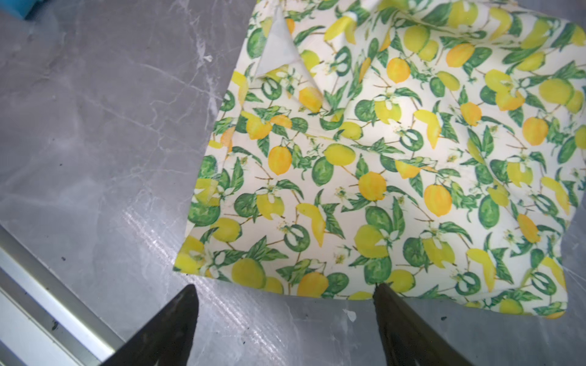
Give me the range from the camera to the point at x=453, y=162.

6.6 inches

How far is the point at x=48, y=41 located from the point at x=242, y=164?

7.4 inches

Work out how far the point at x=317, y=92 is from the camera's viewpoint.

6.7 inches

Compute the depth of the point at x=48, y=41 in camera coordinates.

6.7 inches

How far does the point at x=44, y=185 lie from the point of view of this shot?

6.2 inches

Let me know the depth of the point at x=107, y=274.

6.1 inches

Could you tell me how far apart the point at x=103, y=101 and the point at x=107, y=274 really are?

5.1 inches

